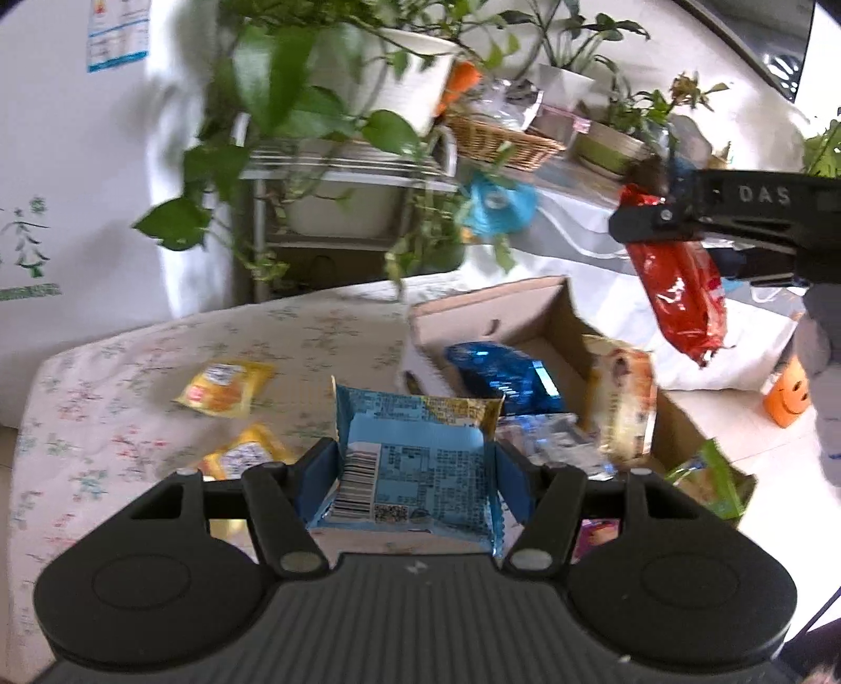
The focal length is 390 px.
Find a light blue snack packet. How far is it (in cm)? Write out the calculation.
Location: (419, 464)
Opposite edges: (340, 453), (495, 476)
Size in pixels = sqrt((495 - 340)^2 + (476 - 453)^2) = 157 px
Actual size: about 5.4 cm
Distance = focal length * actual size / size in pixels = 390 * 5.4 / 157 = 13.4 cm
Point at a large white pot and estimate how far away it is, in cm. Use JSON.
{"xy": [565, 89], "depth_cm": 57.1}
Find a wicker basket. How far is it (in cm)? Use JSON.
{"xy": [477, 139], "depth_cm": 48.7}
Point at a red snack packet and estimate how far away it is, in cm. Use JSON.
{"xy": [681, 281], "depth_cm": 15.8}
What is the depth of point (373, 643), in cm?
4.2
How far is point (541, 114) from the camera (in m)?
0.63
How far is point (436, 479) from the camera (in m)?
0.13
